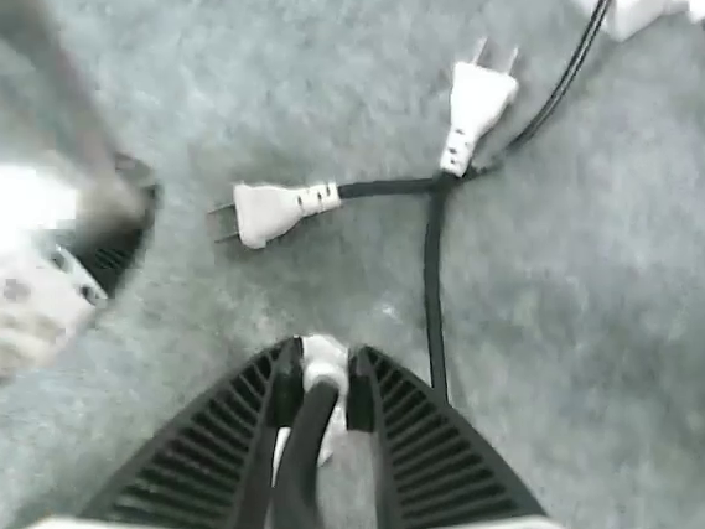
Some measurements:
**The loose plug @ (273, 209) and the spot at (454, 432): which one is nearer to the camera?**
The spot at (454, 432).

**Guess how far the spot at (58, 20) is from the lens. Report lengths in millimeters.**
240 millimeters.

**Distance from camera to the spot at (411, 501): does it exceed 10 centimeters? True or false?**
False.

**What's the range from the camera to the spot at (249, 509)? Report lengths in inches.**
3.4 inches.

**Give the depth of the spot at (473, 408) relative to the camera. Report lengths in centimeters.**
19.1 centimeters.

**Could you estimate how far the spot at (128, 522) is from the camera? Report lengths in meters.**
0.076 meters.

